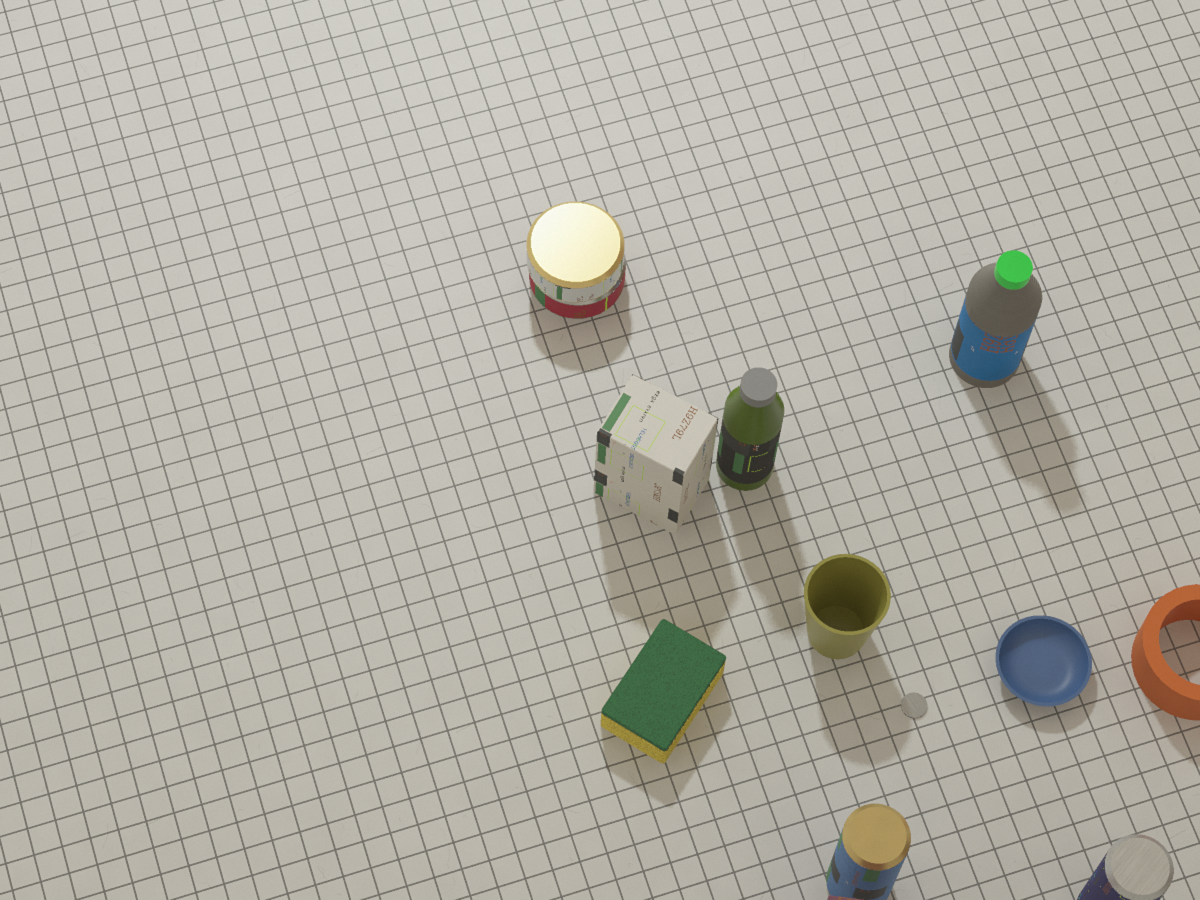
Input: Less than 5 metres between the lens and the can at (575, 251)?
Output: yep
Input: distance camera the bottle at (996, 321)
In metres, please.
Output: 2.38 metres
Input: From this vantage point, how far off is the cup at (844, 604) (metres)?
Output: 2.39 metres
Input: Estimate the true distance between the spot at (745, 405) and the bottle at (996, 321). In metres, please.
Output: 0.23 metres
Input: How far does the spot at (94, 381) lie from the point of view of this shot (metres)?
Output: 2.47 metres
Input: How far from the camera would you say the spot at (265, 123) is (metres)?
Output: 2.58 metres
